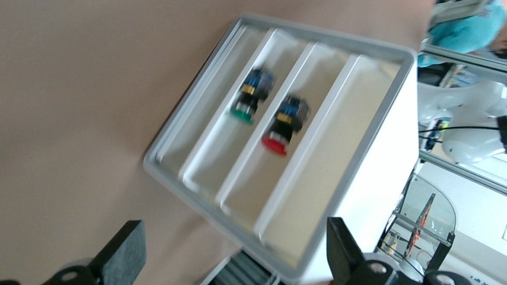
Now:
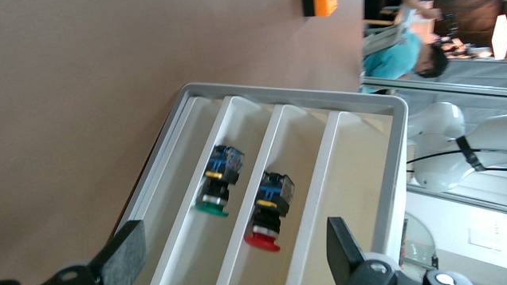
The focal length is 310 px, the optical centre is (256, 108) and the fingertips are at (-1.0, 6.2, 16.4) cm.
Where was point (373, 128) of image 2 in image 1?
[386, 75]
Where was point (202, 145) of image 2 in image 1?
[243, 66]
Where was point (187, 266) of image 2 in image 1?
[217, 153]
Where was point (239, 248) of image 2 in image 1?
[255, 146]
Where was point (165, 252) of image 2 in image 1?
[200, 139]
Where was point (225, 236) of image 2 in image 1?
[246, 137]
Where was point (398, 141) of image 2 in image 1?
[399, 85]
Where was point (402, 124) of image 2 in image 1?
[407, 72]
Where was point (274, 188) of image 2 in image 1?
[292, 108]
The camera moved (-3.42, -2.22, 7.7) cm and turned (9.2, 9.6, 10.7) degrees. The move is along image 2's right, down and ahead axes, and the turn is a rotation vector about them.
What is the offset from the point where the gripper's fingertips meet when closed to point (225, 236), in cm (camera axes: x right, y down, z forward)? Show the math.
In image 1: (246, 137)
Lens distortion: small
Corrected for the turn = (246, 137) rotated by (-9.2, -9.6, -10.7) degrees = (203, 196)
Shift in y = 196 − 236 = -40 px
Pixels from centre = 196 − 108 = 88 px
Depth = (focal length × move down − pixels from centre × move ahead) / shift = (310 × (-2.22) − 88 × 7.7) / (-40) = (-688.2 − 677.6) / (-40) = -1365.8 / (-40) = 34.1 cm
Right of the camera = (x − centre x) × depth / focal length = (225 − 256) × 34.1 / 310 = -3.4 cm
Down from the camera = (y − centre y) × depth / focal length = (236 − 108) × 34.1 / 310 = 14.1 cm
Offset = (right, down, depth) − fingertips = (-3.4, 14.1, 34.1) − (-1.0, 6.2, 16.4) = (-2.4, 7.9, 17.7) cm
If I closed now, would that point be between the fingertips? no
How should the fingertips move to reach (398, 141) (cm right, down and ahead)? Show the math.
In image 1: (399, 85)
Lens distortion: small
Corrected for the turn = (399, 85) rotated by (-9.2, -9.6, -10.7) degrees = (338, 115)
Shift in x = 338 − 398 = -60 px
Pixels from centre = 338 − 256 = 82 px
Depth = (focal length × move right − pixels from centre × move ahead) / shift = (310 × (-3.42) − 82 × 7.7) / (-60) = (-1060.2 − 631.4) / (-60) = -1691.6 / (-60) = 28.2 cm
Right of the camera = (x − centre x) × depth / focal length = (398 − 256) × 28.2 / 310 = 12.9 cm
Down from the camera = (y − centre y) × depth / focal length = (141 − 108) × 28.2 / 310 = 3.0 cm
Offset = (right, down, depth) − fingertips = (12.9, 3.0, 28.2) − (-1.0, 6.2, 16.4) = (13.9, -3.2, 11.8) cm
If I closed now, would that point be between the fingertips? no
